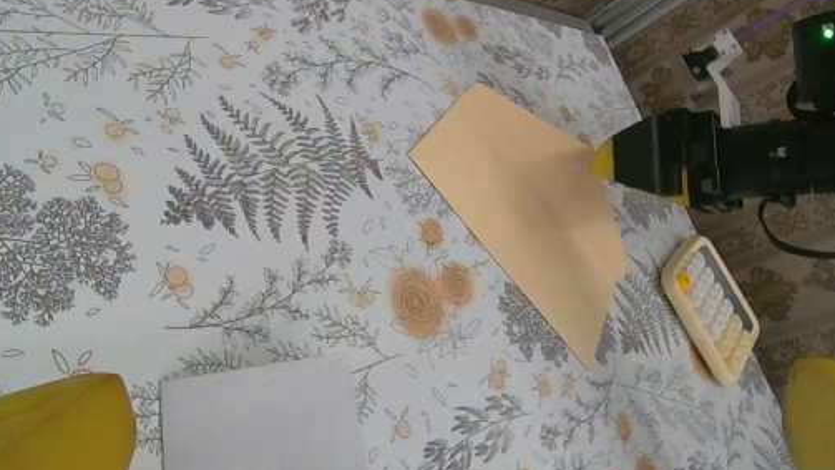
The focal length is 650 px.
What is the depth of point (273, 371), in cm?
29.7
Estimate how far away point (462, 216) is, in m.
0.478
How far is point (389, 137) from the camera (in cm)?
46.2
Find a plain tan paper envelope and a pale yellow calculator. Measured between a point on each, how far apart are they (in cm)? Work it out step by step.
Plain tan paper envelope: at (513, 176), depth: about 54.9 cm
Pale yellow calculator: at (721, 323), depth: about 64.7 cm
Difference in the image plane: about 26.6 cm
Depth difference = 64.7 - 54.9 = 9.8 cm
Distance = sqrt(difference in the image plane^2 + depth difference^2) = sqrt(26.6^2 + 9.8^2) = 28.3 cm
